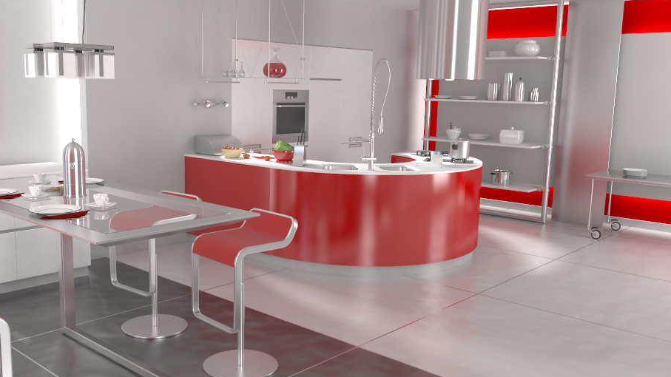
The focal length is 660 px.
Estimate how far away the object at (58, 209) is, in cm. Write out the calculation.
Edge pixels: (29, 209), (81, 209)
Real size ~ 22.4 cm
Size in the image = 81 - 29 = 52 px
Distance = focal length * real size / size in the image = 660 * 22.4 / 52 = 284.3 cm
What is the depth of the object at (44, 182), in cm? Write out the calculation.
Edge pixels: (27, 182), (51, 182)
Real size ~ 13.1 cm
Size in the image = 51 - 27 = 24 px
Distance = focal length * real size / size in the image = 660 * 13.1 / 24 = 360.2 cm
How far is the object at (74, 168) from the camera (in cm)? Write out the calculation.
Edge pixels: (72, 140), (75, 197)
Real size ~ 28.0 cm
Size in the image = sqrt((75 - 72)**2 + (197 - 140)**2) = 57 px
Distance = focal length * real size / size in the image = 660 * 28.0 / 57 = 324.2 cm
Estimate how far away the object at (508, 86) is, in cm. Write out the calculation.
Edge pixels: (508, 72), (506, 100)
Real size ~ 34.4 cm
Size in the image = sqrt((508 - 506)**2 + (100 - 72)**2) = 28 px
Distance = focal length * real size / size in the image = 660 * 34.4 / 28 = 810.9 cm
